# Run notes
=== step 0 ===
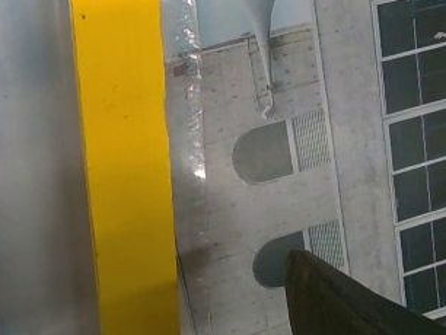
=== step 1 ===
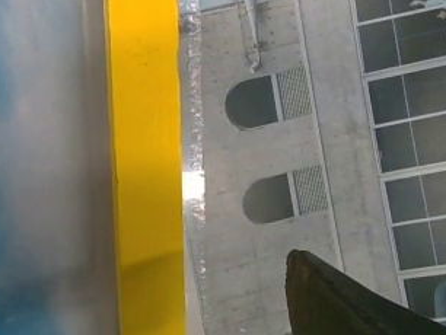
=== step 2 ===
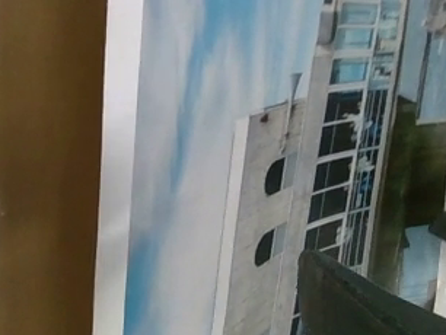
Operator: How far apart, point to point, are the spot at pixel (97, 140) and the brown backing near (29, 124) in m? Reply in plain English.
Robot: approx 0.027 m
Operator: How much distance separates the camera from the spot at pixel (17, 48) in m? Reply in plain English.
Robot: Roughly 0.169 m from the viewpoint.
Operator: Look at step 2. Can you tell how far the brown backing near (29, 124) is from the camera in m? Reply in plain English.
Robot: 0.178 m.
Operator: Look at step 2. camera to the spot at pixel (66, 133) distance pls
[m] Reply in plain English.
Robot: The depth is 0.189 m.
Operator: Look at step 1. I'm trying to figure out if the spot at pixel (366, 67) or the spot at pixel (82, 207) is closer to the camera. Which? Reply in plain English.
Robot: Going with the spot at pixel (82, 207).
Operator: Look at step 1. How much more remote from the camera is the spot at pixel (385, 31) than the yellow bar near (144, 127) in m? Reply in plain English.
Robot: It's 0.049 m farther away.
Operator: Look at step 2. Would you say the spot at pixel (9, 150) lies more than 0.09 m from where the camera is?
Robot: yep
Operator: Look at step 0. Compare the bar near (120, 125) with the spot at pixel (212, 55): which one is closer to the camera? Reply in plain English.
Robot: It's the bar near (120, 125).
